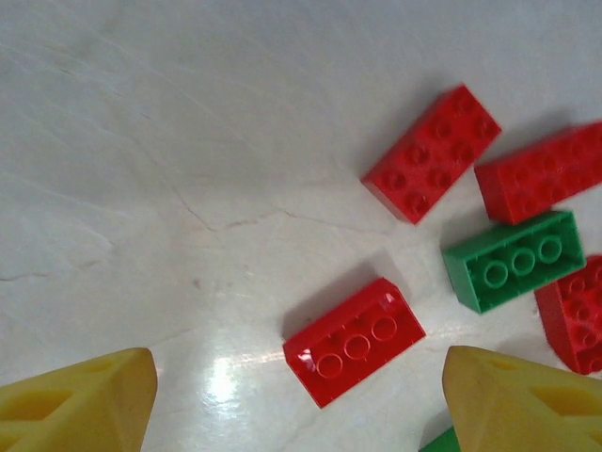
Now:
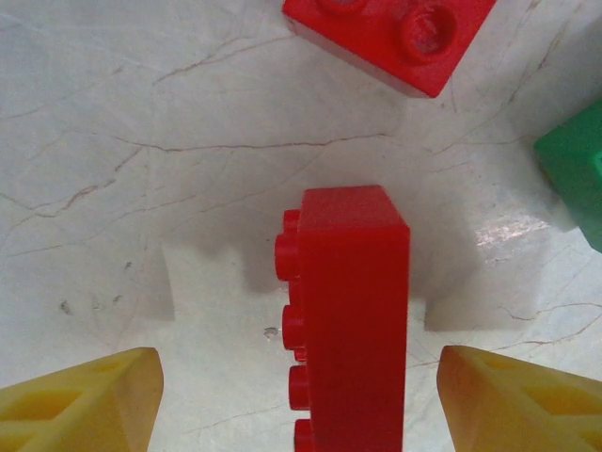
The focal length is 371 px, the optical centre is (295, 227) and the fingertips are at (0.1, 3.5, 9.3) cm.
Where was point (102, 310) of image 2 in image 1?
[219, 289]
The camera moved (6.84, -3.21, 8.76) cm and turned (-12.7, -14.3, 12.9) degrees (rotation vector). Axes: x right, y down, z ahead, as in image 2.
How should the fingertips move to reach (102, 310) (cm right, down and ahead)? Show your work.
Match in image 1: (219, 289)
Lens distortion: small
Corrected for the turn = (219, 289) rotated by (12.7, 14.3, -12.9) degrees = (319, 211)
Parallax in x = 319 - 102 = 217 px
Pixels from centre = 319 - 295 = 24 px
Depth = (focal length * move right - pixels from centre * move ahead) / parallax = (371 * 6.84 - 24 * 8.76) / 217 = (2537.64 - 210.24) / 217 = 2327.4 / 217 = 10.7 cm
Right of the camera = (x - centre x) * depth / focal length = (102 - 295) * 10.7 / 371 = -5.6 cm
Down from the camera = (y - centre y) * depth / focal length = (310 - 227) * 10.7 / 371 = 2.4 cm
Offset = (right, down, depth) - fingertips = (-5.6, 2.4, 10.7) - (0.1, 3.5, 9.3) = (-5.7, -1.1, 1.4) cm
Between the fingers? no
